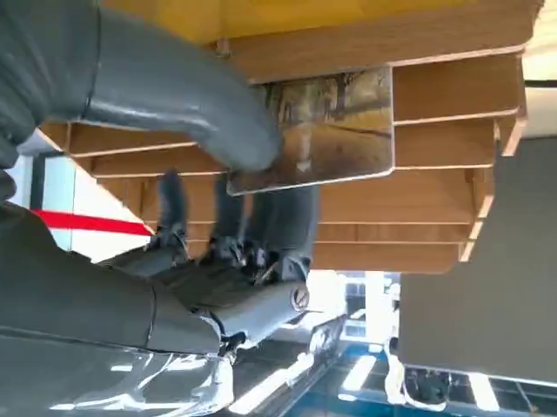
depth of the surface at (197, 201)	23.6 centimeters.
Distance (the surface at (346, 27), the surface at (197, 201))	14.5 centimeters.
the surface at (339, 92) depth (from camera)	12.1 centimeters.
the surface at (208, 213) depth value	23.2 centimeters.
